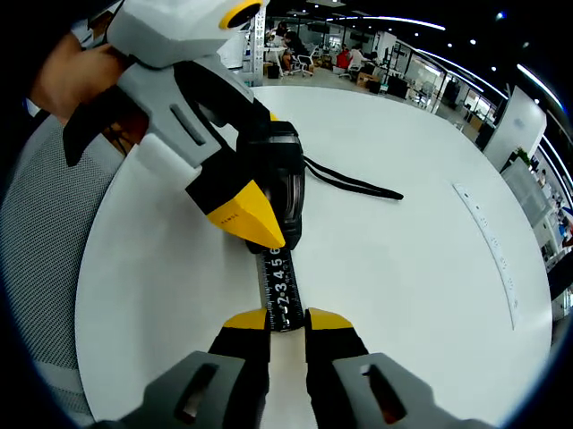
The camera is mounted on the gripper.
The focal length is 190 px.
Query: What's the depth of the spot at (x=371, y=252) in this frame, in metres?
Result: ~0.159 m
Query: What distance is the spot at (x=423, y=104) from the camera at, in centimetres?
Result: ~325.3 cm
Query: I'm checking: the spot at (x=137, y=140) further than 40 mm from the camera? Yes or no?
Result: yes
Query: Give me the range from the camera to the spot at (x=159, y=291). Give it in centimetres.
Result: ~12.3 cm
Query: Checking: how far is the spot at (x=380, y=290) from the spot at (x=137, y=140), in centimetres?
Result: ~19.2 cm
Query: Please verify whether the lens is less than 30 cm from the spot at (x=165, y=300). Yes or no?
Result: yes
